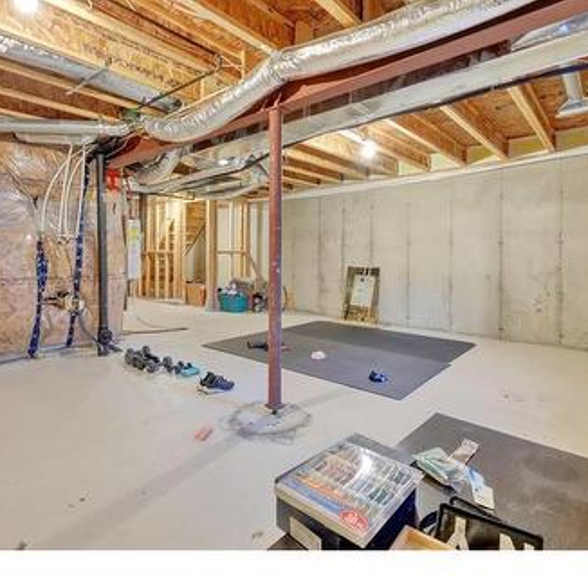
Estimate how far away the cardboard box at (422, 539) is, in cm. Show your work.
Edge pixels: (390, 546), (455, 547)
Real span ~ 16.7 cm
Span in the image = sqrt((455 - 390)**2 + (547 - 546)**2) = 65 px
Focal length ~ 370 px
Distance = focal length * real span / span in the image = 370 * 16.7 / 65 = 95.1 cm
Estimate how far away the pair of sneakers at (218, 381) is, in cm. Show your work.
Edge pixels: (200, 378), (232, 389)
Real span ~ 26.8 cm
Span in the image = sqrt((232 - 200)**2 + (389 - 378)**2) = 34 px
Distance = focal length * real span / span in the image = 370 * 26.8 / 34 = 291.6 cm
